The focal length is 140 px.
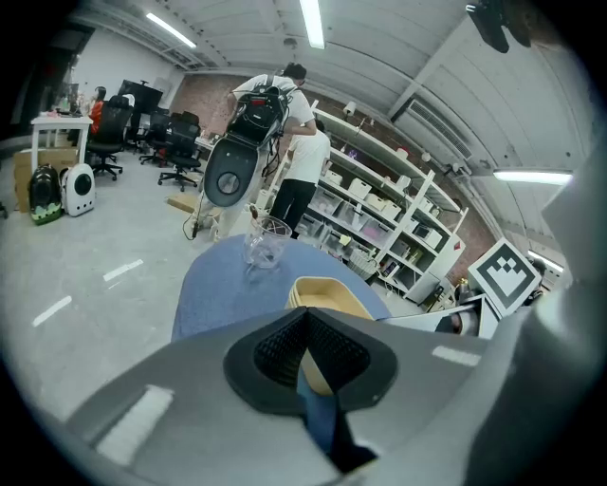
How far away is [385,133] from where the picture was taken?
199.7cm

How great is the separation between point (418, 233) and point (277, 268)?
2.809 meters

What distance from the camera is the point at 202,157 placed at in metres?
2.279

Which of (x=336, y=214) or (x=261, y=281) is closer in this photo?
(x=261, y=281)

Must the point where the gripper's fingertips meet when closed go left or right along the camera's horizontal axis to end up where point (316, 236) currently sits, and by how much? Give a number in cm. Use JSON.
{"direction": "right", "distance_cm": 14.8}

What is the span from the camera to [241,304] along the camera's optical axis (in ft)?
0.635

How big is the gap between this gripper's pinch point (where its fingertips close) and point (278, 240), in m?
0.179

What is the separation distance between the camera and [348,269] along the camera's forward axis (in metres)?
0.503

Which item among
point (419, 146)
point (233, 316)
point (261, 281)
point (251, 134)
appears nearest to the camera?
point (233, 316)

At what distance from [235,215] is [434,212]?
2739mm

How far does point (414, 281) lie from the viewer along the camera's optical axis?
219.5cm

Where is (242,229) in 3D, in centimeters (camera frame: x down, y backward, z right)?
(-12.5, -152.5, -70.7)

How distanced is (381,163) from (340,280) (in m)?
2.528

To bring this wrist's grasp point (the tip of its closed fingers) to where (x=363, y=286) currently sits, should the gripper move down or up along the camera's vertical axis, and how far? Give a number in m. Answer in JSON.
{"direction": "down", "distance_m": 0.097}

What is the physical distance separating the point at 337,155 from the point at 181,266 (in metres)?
2.102

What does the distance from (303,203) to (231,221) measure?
2.541 feet

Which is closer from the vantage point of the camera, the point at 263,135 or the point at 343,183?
the point at 263,135

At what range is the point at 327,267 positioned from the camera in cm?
43.7

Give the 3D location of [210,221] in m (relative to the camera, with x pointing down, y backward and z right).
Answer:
(-0.194, -1.319, -0.987)

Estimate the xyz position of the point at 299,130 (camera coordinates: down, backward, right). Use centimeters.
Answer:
(-87.6, -98.0, -5.1)

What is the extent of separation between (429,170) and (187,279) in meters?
3.388

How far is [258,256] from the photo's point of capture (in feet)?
0.884

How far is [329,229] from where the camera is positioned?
2.027 metres

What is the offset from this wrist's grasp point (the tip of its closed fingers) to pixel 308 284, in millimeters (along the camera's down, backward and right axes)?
(23, -132, -3)

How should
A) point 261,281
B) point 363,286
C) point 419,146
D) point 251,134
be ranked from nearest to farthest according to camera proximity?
1. point 261,281
2. point 363,286
3. point 251,134
4. point 419,146

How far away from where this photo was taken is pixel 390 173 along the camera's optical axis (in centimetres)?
213.4

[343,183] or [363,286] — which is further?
[343,183]
